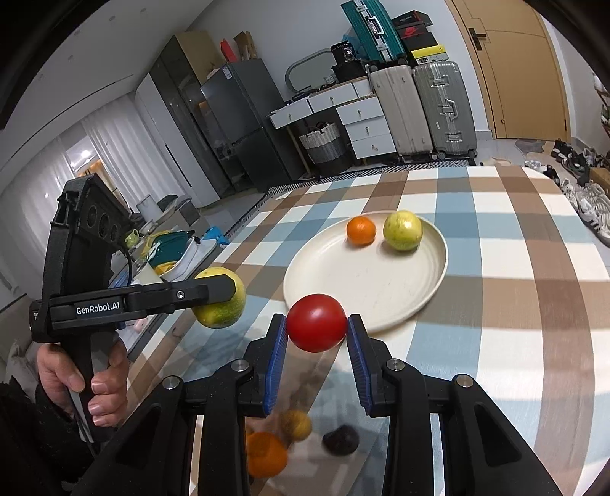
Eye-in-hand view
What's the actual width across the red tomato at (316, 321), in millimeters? Probably around 29 mm.
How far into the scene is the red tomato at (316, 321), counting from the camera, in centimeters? Estimated at 10.4 cm.
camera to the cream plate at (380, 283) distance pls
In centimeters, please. About 23.6 cm.
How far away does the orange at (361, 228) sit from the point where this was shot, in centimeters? Somewhere near 27.5 cm.
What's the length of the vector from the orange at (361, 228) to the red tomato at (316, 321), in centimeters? About 19.2 cm, straight-line.
